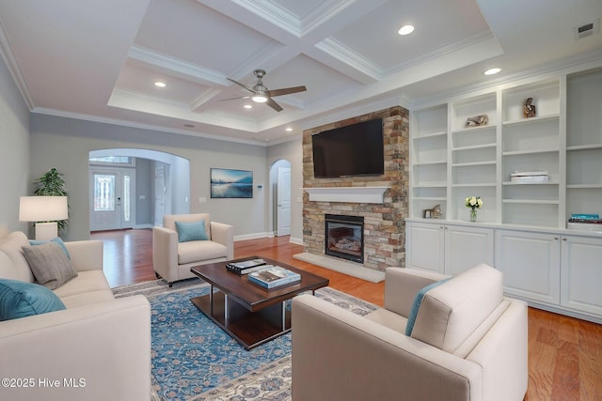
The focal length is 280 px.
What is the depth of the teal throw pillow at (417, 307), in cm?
117.0
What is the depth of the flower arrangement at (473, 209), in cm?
352.5
